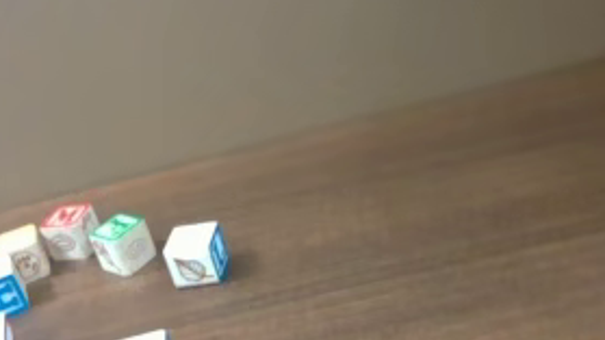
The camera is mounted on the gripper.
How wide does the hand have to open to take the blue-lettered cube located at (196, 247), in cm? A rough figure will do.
4 centimetres.

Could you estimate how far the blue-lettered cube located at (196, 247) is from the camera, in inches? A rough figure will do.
17 inches.

